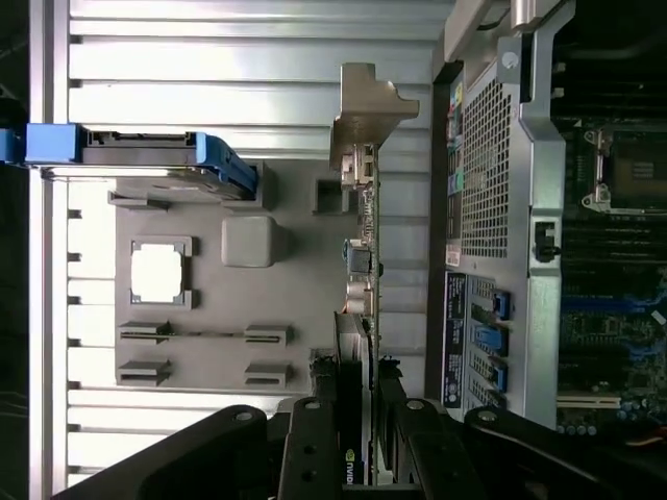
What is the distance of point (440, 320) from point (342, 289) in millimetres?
89

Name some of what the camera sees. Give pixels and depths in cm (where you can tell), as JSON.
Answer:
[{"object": "slatted metal counter", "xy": [240, 64], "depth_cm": 37.1}, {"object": "holder", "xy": [302, 302], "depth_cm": 36.8}, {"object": "gpu", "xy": [360, 259]}]

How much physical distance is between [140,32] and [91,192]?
154mm

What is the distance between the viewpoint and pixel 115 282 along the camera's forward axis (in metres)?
0.371

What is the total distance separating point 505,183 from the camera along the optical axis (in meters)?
0.232

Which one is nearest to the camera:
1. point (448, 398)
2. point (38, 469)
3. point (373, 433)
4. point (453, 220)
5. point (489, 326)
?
point (373, 433)

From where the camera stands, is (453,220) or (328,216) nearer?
(453,220)

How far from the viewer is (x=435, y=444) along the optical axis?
87 millimetres

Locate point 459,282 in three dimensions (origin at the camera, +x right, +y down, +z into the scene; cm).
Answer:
(10.9, 2.4, 35.4)

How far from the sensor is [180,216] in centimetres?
36.6

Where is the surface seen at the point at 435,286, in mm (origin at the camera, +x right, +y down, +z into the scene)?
(89, 28, 356)

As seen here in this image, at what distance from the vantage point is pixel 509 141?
0.227m

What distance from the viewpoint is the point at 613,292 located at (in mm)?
350

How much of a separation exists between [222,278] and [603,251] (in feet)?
1.092

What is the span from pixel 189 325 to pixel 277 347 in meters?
0.083

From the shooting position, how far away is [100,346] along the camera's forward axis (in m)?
0.384

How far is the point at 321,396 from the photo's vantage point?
0.118 metres

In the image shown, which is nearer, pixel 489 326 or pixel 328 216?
pixel 489 326
